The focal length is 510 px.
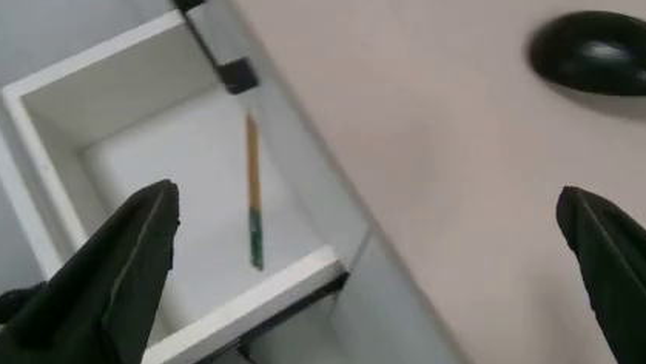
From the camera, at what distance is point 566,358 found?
0.196m

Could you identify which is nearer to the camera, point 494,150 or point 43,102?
point 494,150

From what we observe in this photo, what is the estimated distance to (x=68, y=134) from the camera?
0.615 meters

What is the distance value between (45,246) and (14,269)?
2.162 ft

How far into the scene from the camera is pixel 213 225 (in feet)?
2.063

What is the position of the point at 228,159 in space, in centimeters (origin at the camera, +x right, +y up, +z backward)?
(-12.2, 2.9, -66.0)

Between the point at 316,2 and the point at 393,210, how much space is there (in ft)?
0.363

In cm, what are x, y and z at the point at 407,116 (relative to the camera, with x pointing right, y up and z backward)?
(3.9, 3.0, -23.0)

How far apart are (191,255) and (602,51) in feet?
1.675

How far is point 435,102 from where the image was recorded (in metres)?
0.234

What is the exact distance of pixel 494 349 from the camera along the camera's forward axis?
0.195 m

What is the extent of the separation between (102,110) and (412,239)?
0.512m

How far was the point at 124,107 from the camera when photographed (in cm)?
62.3

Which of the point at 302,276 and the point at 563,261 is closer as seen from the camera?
the point at 563,261

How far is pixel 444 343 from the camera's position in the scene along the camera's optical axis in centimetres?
19.8

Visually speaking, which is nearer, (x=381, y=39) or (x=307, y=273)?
(x=381, y=39)

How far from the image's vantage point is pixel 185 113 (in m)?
0.672

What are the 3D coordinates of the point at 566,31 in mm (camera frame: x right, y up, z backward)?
(107, 66, -219)

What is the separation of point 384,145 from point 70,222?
388 mm

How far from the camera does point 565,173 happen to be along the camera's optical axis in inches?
8.98

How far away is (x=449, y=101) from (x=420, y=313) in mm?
99
